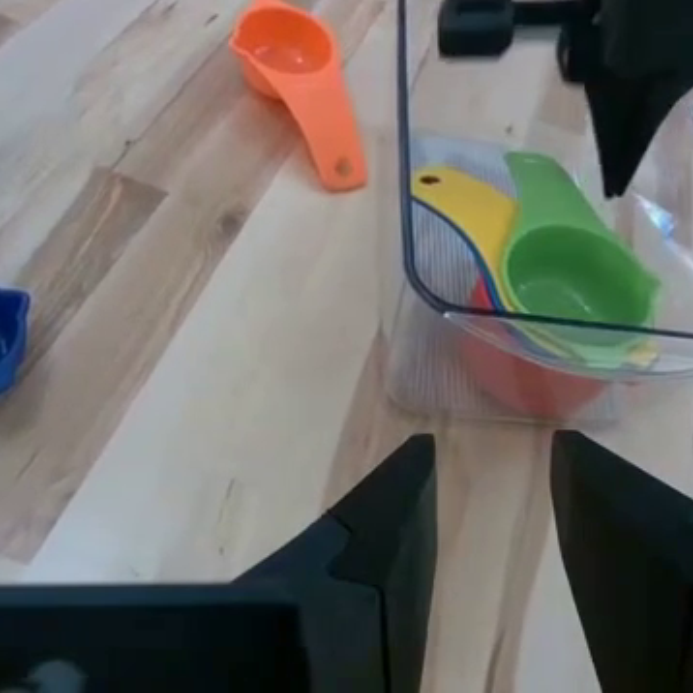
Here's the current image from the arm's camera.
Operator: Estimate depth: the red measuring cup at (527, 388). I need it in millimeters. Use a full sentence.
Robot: From the viewpoint of this photo, the red measuring cup at (527, 388) is 296 mm away.
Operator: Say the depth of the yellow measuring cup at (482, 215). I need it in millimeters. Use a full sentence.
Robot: In this image, the depth of the yellow measuring cup at (482, 215) is roughly 292 mm.
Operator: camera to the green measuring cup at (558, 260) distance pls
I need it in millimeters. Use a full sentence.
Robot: Seen from the camera, the green measuring cup at (558, 260) lies at a depth of 304 mm.
